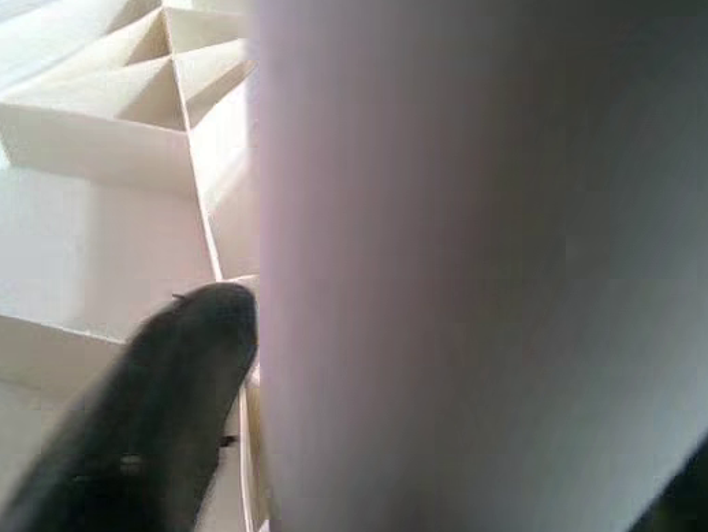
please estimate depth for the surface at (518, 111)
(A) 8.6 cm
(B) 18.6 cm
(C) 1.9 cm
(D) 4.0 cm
D
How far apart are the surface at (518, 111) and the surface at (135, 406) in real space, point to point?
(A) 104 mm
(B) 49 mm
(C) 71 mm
B
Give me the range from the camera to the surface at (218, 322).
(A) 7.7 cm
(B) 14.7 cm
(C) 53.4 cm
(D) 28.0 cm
A
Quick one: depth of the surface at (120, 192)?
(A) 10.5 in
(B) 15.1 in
A
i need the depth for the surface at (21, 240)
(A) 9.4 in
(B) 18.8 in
A
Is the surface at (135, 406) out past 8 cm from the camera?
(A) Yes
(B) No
B
